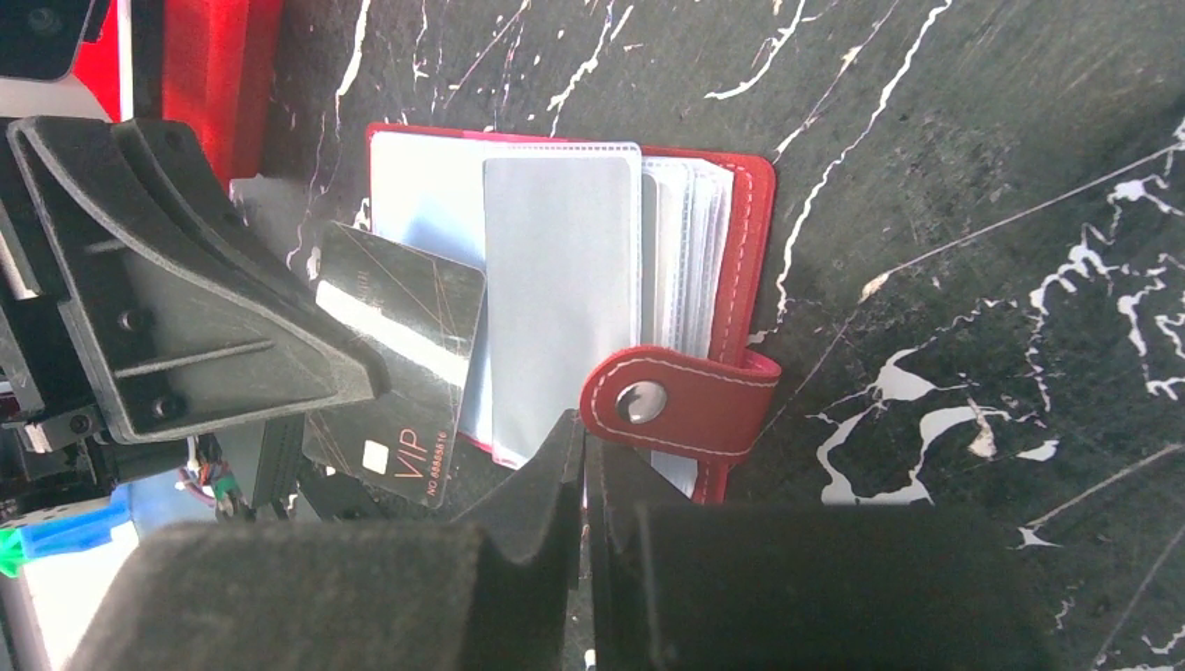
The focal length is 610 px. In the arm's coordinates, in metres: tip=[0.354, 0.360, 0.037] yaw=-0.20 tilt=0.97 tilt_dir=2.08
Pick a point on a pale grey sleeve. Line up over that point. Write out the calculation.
Pale grey sleeve: pixel (561, 280)
Where the gripper would land: (634, 402)
Offset right in the picture ≈ -0.012 m
Offset up in the picture ≈ 0.033 m
Picture right, in the arm's axes = (cos(yaw), sin(yaw)) = (cos(-0.20), sin(-0.20)) = (0.980, -0.199)
Picture up, in the arm's axes = (-sin(yaw), cos(yaw)) = (0.199, 0.980)
Move = offset right × picture right + offset up × picture up = -0.012 × (0.980, -0.199) + 0.033 × (0.199, 0.980) = (-0.005, 0.035) m
Goal = tip + move = (0.354, 0.360) + (-0.005, 0.035) = (0.349, 0.395) m
Distance to move = √((-0.005)² + 0.035²) = 0.035 m
Lined up to begin with (within 0.02 m)? 0.035 ≥ 0.02, so no
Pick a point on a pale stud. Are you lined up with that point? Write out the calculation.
Pale stud: pixel (656, 403)
Where the gripper would land: (634, 402)
Offset right in the picture ≈ 0.027 m
Offset up in the picture ≈ 0.012 m
Picture right, in the arm's axes = (cos(yaw), sin(yaw)) = (cos(-0.20), sin(-0.20)) = (0.980, -0.199)
Picture up, in the arm's axes = (-sin(yaw), cos(yaw)) = (0.199, 0.980)
Move = offset right × picture right + offset up × picture up = 0.027 × (0.980, -0.199) + 0.012 × (0.199, 0.980) = (0.029, 0.006) m
Goal = tip + move = (0.354, 0.360) + (0.029, 0.006) = (0.383, 0.366) m
Distance to move = √(0.029² + 0.006²) = 0.030 m
Lined up (within 0.02 m)? 0.030 ≥ 0.02, so no
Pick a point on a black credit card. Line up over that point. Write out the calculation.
Black credit card: pixel (404, 420)
Where the gripper would land: (634, 402)
Offset right in the picture ≈ -0.075 m
Offset up in the picture ≈ -0.015 m
Picture right, in the arm's axes = (cos(yaw), sin(yaw)) = (cos(-0.20), sin(-0.20)) = (0.980, -0.199)
Picture up, in the arm's axes = (-sin(yaw), cos(yaw)) = (0.199, 0.980)
Move = offset right × picture right + offset up × picture up = -0.075 × (0.980, -0.199) + (-0.015) × (0.199, 0.980) = (-0.076, 0.000) m
Goal = tip + move = (0.354, 0.360) + (-0.076, 0.000) = (0.278, 0.360) m
Distance to move = √((-0.076)² + 0.000²) = 0.076 m
Lined up to begin with (within 0.02 m)? 0.076 ≥ 0.02, so no
